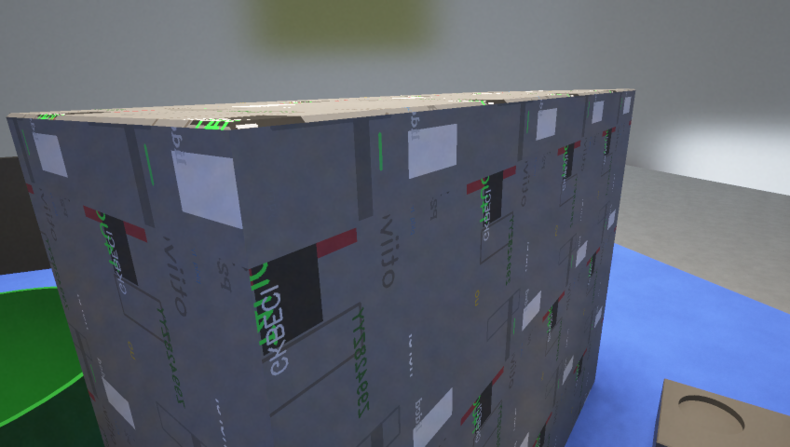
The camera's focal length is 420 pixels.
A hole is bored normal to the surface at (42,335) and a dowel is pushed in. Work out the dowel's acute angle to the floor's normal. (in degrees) 81
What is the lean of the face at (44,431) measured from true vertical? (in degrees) 4
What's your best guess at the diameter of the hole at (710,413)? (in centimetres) 2.8
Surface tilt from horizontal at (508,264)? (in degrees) 90
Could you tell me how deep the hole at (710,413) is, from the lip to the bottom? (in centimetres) 0.4
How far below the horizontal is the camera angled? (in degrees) 18
